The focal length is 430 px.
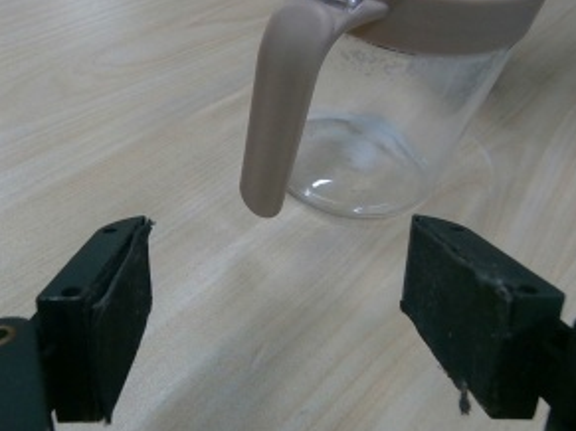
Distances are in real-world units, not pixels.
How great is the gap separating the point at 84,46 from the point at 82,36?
1.2 centimetres

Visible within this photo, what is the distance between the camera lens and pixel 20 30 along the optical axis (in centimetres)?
25.3

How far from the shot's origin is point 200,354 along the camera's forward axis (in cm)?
14.1

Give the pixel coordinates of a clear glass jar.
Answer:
[390, 125]

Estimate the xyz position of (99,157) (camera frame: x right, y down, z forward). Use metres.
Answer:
(-0.088, -0.027, 0.192)

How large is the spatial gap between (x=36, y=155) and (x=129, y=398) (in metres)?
0.123

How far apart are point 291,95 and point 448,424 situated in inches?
4.46

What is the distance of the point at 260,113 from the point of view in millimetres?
127

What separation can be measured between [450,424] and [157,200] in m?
0.136

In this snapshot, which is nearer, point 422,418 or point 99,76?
point 422,418

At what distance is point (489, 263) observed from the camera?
0.078m

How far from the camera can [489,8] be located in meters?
0.119

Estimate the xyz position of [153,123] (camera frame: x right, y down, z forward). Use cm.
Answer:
(-6.9, -4.7, 21.5)

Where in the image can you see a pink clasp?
(276, 103)

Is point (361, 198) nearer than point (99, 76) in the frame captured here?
Yes

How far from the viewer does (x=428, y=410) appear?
143 millimetres

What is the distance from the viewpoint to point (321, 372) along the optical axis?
145mm

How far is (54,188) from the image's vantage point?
176mm

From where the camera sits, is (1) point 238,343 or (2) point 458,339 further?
(1) point 238,343
